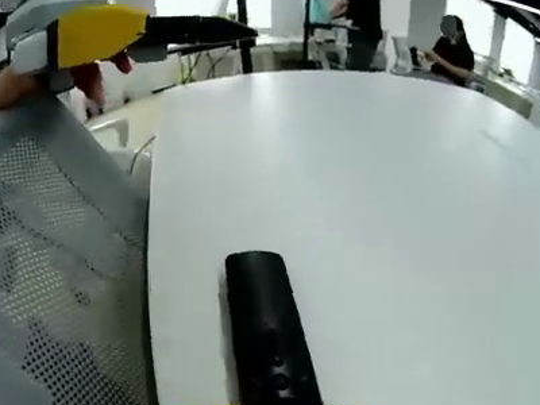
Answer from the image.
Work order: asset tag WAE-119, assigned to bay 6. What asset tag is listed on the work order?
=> The asset tag listed is WAE-119.
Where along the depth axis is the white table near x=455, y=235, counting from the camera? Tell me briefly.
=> Somewhere near 20.8 centimeters.
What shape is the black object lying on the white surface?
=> It is long and narrow with rounded corners.
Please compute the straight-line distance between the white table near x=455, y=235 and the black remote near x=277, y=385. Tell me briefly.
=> Looks like 19.8 centimeters.
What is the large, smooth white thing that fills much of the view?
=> A tabletop.
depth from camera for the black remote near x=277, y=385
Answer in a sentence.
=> It's roughly 9.8 centimeters from the lens.
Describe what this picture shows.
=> A wrist or gripper camera looks over a white tabletop with a black object on it, beside a grey mesh surface, with a yellow and black gripper part at the upper left and people in the background of a bright room.
